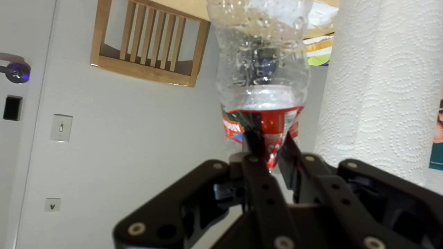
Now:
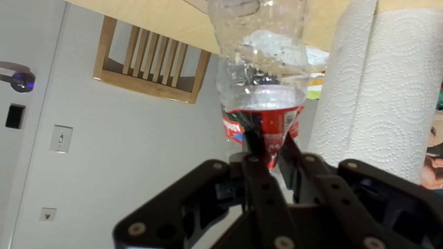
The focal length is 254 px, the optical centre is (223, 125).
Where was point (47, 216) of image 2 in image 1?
[51, 206]
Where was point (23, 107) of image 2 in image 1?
[20, 98]
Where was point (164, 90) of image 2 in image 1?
[163, 74]
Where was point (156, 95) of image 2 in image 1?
[154, 80]
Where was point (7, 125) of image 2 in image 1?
[4, 117]
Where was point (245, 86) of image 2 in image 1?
moved
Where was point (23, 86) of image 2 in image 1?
[18, 76]
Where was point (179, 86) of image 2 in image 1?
[177, 69]
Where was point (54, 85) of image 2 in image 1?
[51, 73]
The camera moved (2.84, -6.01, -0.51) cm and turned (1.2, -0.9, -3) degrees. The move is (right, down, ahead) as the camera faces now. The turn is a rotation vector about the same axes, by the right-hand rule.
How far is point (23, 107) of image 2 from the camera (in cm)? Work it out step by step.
In image 1: (20, 98)
Lens distortion: small
Corrected for the turn = (20, 98) rotated by (-1.2, 0.9, 3) degrees = (28, 93)
Disparity in y = 93 - 107 = -14 px
Pixels from centre = 93 - 125 = -32 px
Depth = (focal length * move down - pixels from centre * move ahead) / disparity = (254 * (-6.01) - (-32) * (-0.51)) / (-14) = (-1526.54 - 16.32) / (-14) = -1542.86 / (-14) = 110.2 cm
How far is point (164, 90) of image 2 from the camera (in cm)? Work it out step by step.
In image 1: (163, 74)
Lens distortion: small
Corrected for the turn = (163, 74) rotated by (-1.2, 0.9, 3) degrees = (170, 77)
Disparity in y = 77 - 90 = -13 px
Pixels from centre = 77 - 125 = -48 px
Depth = (focal length * move down - pixels from centre * move ahead) / disparity = (254 * (-6.01) - (-48) * (-0.51)) / (-13) = (-1526.54 - 24.48) / (-13) = -1551.02 / (-13) = 119.3 cm
